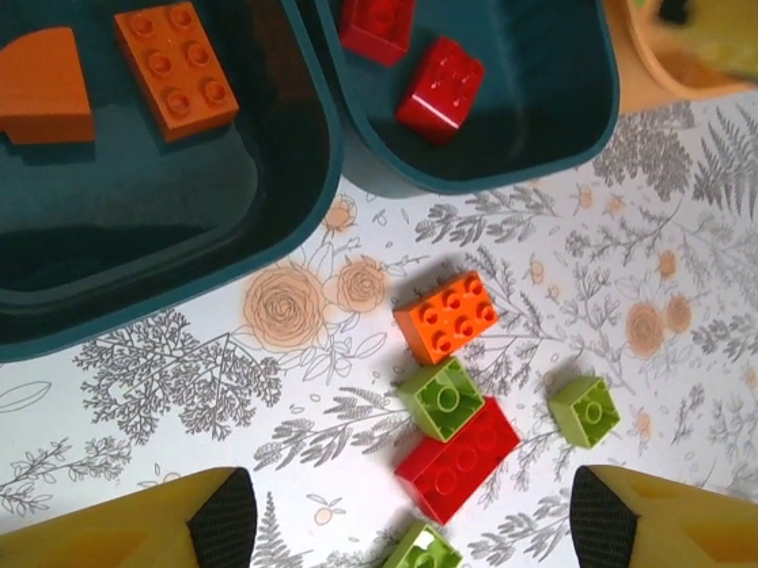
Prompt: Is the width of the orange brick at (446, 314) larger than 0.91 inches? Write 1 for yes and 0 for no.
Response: 1

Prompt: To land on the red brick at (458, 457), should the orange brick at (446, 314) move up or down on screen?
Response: down

